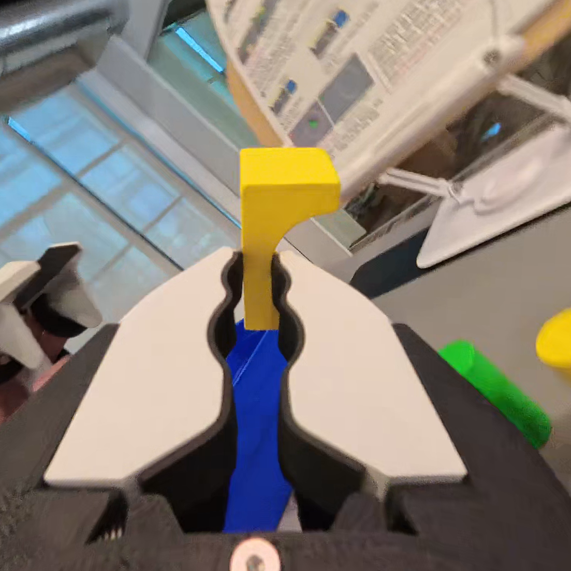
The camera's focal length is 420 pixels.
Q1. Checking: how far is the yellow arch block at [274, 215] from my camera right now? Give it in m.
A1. 0.126 m

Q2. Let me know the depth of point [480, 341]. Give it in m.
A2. 0.328 m

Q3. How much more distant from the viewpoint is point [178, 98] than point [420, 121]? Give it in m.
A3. 2.979 m

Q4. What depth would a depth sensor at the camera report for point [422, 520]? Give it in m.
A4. 0.061 m

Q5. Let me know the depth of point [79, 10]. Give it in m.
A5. 2.771 m

